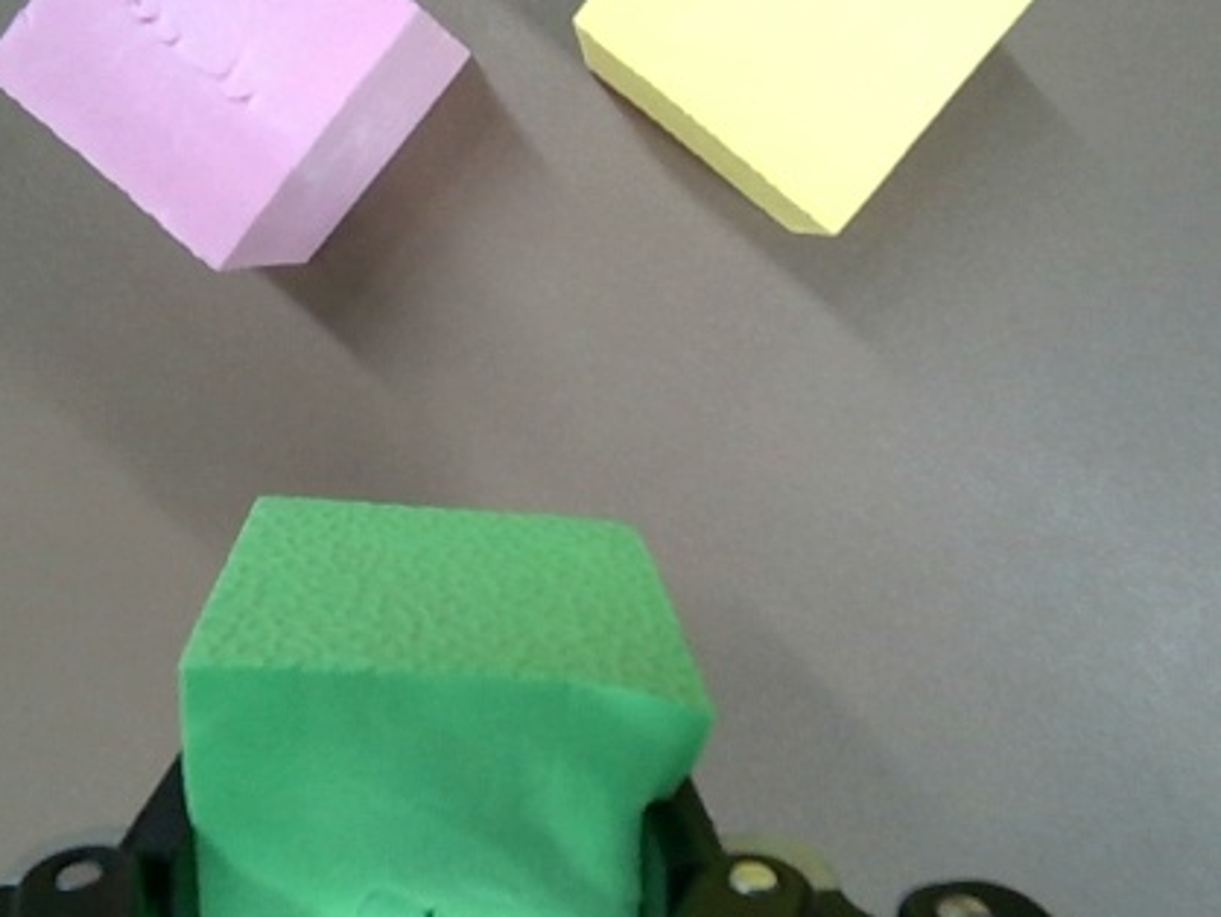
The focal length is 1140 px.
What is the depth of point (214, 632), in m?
0.130
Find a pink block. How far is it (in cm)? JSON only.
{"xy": [208, 42], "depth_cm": 21.0}
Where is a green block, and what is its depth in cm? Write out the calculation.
Position in the image: (442, 705)
Edge pixels: (189, 787), (665, 794)
Apparent size = sqrt((665 - 189)^2 + (794 - 787)^2) = 476 px
True size: about 5.4 cm
Depth = focal length * true size / apparent size = 1140 * 5.4 / 476 = 12.9 cm
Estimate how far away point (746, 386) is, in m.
0.264
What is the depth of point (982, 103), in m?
0.249
